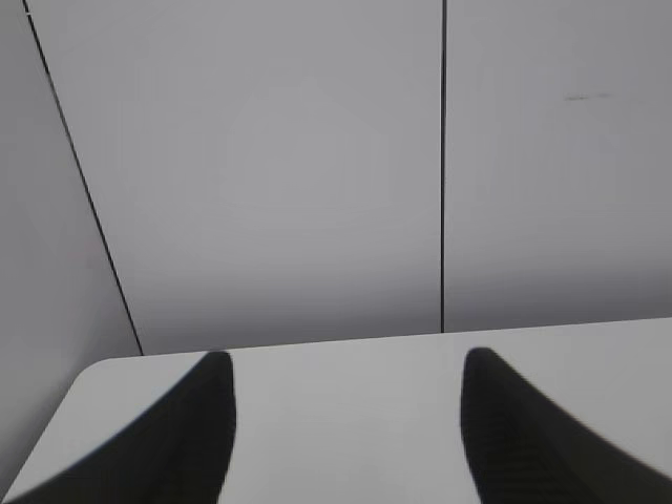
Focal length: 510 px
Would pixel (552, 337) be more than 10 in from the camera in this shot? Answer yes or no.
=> Yes.
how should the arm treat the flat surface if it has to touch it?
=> Come down slowly and make only light contact, since it looks like a hard, flat tabletop.
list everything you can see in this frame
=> A white tabletop, grey wall panels with dark seams, and two blurry dark gripper fingers at the bottom.
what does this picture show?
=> A wrist camera view of an empty white table against grey panels, with two out-of-focus dark gripper fingers in the foreground.
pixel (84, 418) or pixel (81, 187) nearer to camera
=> pixel (84, 418)
